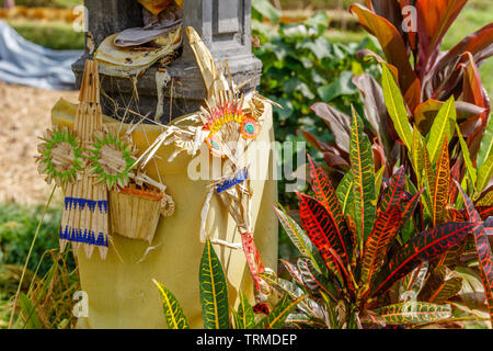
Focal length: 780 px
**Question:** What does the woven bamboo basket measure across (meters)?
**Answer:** 0.10

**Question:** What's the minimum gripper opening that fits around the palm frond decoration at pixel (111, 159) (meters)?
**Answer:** 0.10

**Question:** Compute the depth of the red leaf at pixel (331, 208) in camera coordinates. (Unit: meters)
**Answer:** 1.37

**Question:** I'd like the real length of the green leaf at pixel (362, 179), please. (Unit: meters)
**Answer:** 0.24

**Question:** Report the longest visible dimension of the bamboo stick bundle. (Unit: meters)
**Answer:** 0.34

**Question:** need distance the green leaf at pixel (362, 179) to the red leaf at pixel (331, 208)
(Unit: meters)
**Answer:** 0.08

